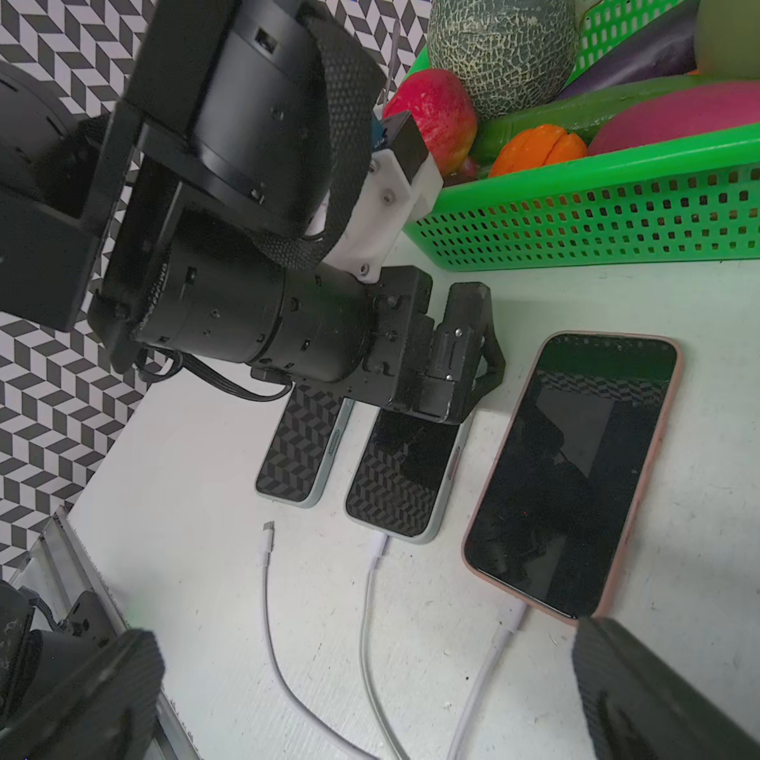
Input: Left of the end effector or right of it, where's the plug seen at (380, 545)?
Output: Right
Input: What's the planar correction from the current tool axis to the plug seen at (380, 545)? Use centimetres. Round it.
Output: Right 3cm / down 12cm
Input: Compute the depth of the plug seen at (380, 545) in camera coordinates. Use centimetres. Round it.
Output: Around 27cm
